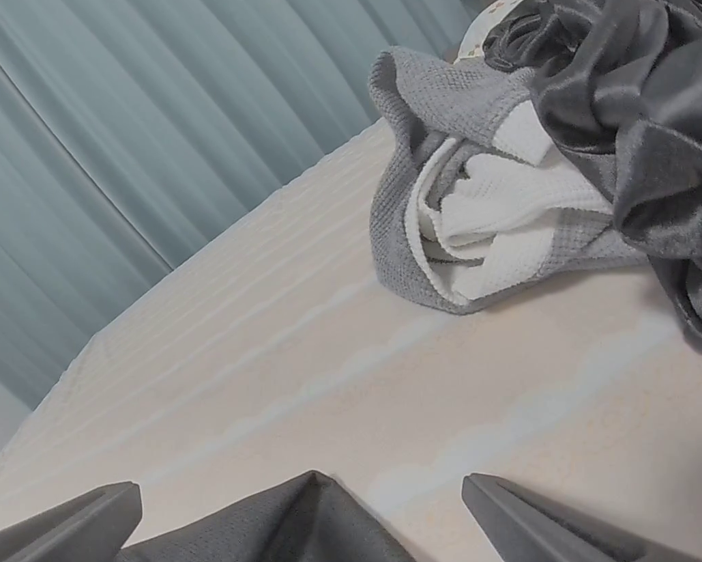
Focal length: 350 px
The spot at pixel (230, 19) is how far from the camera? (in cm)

roughly 103.4 centimetres

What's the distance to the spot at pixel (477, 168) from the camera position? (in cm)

roughly 15.0 centimetres

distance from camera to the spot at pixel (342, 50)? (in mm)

roughly 1141 millimetres

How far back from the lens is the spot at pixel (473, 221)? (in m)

roughly 0.149 metres

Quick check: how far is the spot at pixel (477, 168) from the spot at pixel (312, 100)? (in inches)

roughly 47.8 inches

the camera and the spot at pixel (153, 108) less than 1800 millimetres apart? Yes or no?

yes

